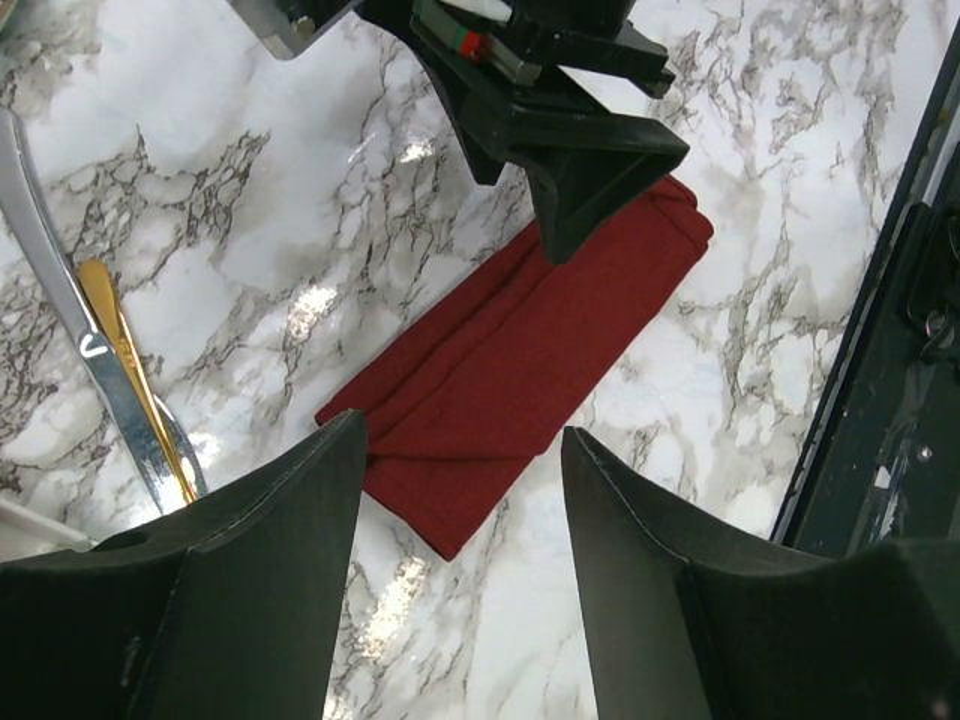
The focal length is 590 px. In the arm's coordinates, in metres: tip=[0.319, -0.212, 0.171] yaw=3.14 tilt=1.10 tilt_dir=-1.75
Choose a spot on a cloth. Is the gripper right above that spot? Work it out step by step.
Cloth: at (471, 393)
Spot straight below the gripper: (376, 461)
Offset right in the picture ≈ 0.047 m
Offset up in the picture ≈ 0.034 m
Picture right, in the arm's axes = (cos(yaw), sin(yaw)) = (cos(3.14), sin(3.14)) = (-1.000, 0.002)
Picture up, in the arm's axes = (-sin(yaw), cos(yaw)) = (-0.002, -1.000)
Move = offset right × picture right + offset up × picture up = 0.047 × (-1.000, 0.002) + 0.034 × (-0.002, -1.000) = (-0.047, -0.034) m
New position = tip + move = (0.319, -0.212) + (-0.047, -0.034) = (0.272, -0.246) m
Distance to move = √((-0.047)² + (-0.034)²) = 0.058 m
Lined up (within 0.02 m)? 0.058 ≥ 0.02, so no
